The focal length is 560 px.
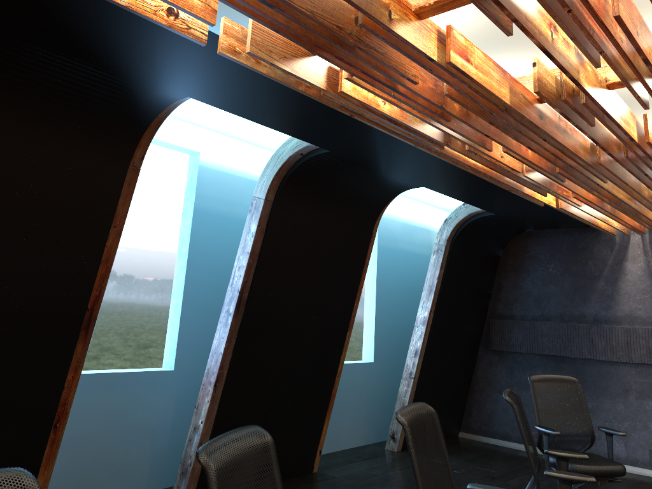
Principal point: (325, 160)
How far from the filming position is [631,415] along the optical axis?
7.04 m

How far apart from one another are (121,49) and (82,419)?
340cm

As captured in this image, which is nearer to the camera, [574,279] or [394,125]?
[394,125]

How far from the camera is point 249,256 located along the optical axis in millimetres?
5048

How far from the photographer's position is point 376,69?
9.48 ft

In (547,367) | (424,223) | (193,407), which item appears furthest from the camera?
(424,223)

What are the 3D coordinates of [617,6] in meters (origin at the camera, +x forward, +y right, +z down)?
(2.28, 1.19, -0.63)

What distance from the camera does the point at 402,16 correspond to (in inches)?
102

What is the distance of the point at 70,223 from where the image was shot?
12.6ft

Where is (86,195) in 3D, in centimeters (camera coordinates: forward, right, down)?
(388, -167, 24)

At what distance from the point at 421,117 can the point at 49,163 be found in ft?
8.05

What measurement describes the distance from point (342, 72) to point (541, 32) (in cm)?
112

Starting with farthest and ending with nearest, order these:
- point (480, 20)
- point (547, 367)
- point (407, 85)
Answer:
point (547, 367) > point (480, 20) > point (407, 85)

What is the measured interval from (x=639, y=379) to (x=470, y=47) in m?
6.22

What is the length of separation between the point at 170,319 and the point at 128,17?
3797 millimetres

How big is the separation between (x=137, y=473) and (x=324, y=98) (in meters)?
4.01

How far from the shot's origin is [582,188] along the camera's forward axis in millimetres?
5072

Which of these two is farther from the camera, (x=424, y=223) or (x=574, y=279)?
(x=424, y=223)

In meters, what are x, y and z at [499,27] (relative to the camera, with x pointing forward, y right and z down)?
(2.40, 0.75, -0.57)

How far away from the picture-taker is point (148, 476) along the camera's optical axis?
203 inches

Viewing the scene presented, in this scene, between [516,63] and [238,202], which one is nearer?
[516,63]

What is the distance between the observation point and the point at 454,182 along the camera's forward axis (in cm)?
566

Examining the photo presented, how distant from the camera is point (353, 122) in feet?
13.4
